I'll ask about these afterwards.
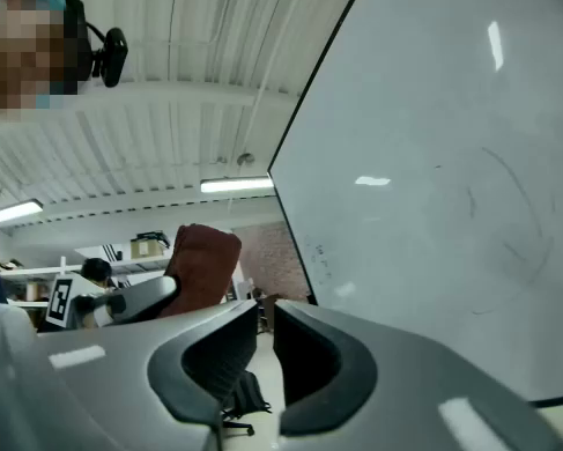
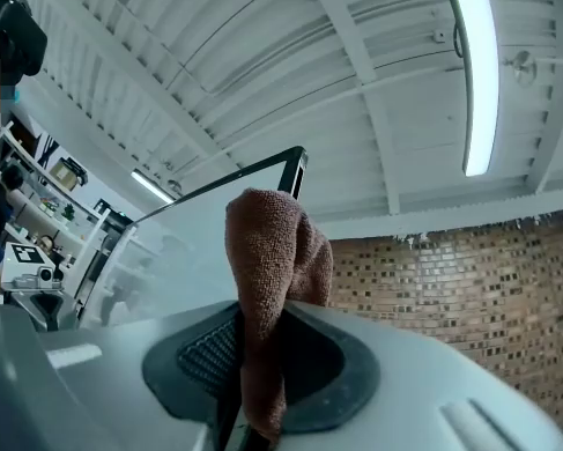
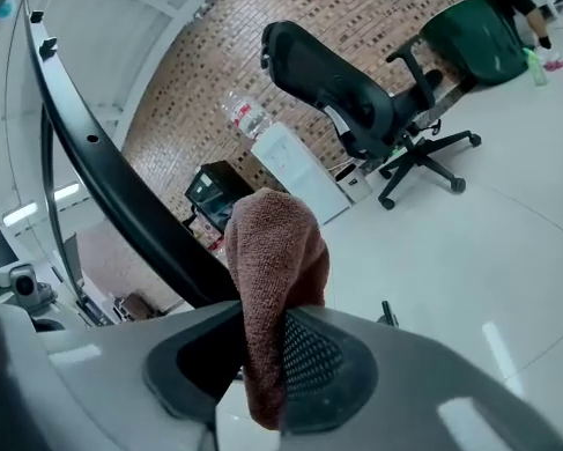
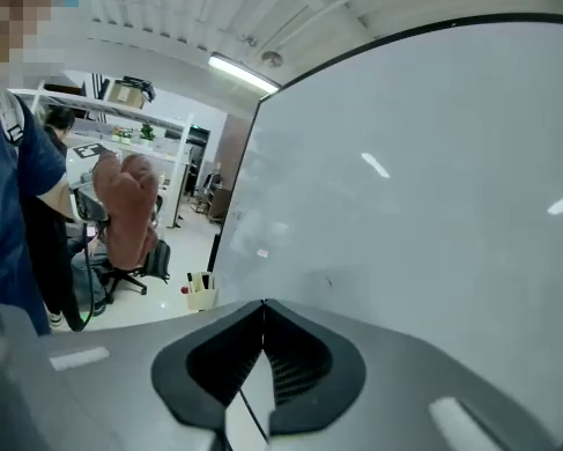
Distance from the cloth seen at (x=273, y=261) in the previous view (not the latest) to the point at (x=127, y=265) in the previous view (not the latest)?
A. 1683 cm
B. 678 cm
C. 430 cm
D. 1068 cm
C. 430 cm
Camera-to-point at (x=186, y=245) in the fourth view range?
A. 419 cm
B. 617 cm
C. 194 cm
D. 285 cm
D. 285 cm
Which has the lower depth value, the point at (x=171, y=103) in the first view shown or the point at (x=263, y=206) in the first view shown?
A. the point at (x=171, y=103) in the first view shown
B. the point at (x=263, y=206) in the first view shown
A. the point at (x=171, y=103) in the first view shown
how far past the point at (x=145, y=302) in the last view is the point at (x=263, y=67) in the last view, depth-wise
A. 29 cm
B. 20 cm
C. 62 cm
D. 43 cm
A. 29 cm
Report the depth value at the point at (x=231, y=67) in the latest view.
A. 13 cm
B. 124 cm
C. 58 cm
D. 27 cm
B. 124 cm
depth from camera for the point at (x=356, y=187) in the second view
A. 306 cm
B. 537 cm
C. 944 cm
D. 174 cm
D. 174 cm
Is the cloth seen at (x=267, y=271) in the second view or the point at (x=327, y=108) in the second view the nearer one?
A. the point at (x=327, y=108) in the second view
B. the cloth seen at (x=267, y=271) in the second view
B. the cloth seen at (x=267, y=271) in the second view
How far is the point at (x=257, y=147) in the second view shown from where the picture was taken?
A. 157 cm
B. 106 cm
A. 157 cm
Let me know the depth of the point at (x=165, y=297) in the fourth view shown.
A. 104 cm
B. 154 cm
B. 154 cm
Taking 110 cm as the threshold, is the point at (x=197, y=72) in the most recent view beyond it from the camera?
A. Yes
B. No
A. Yes
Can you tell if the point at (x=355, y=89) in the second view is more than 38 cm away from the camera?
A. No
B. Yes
B. Yes
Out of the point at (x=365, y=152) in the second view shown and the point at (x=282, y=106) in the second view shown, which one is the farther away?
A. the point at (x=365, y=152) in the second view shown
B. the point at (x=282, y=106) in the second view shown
A. the point at (x=365, y=152) in the second view shown
